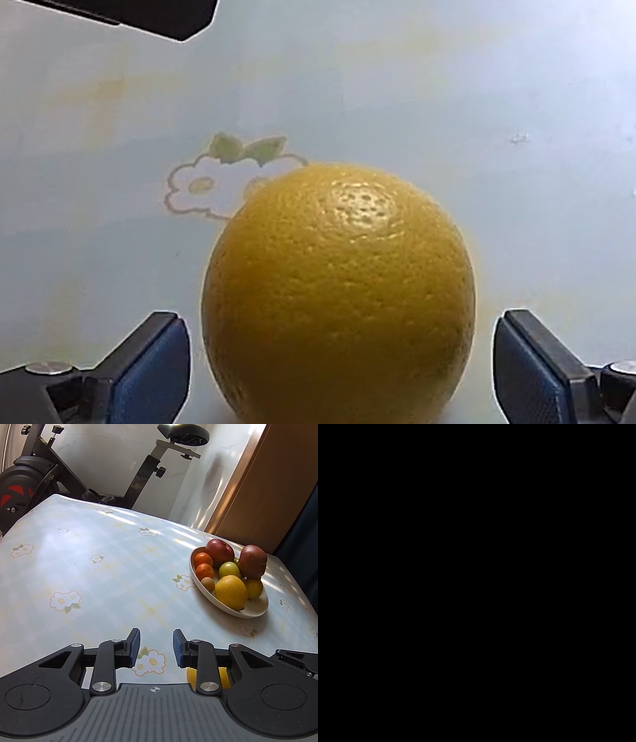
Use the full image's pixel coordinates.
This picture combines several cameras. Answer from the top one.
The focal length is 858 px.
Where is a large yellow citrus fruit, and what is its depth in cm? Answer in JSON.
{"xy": [339, 318], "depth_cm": 12.8}
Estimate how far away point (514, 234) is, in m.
0.220
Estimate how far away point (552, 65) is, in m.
0.264
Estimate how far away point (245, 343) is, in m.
0.132
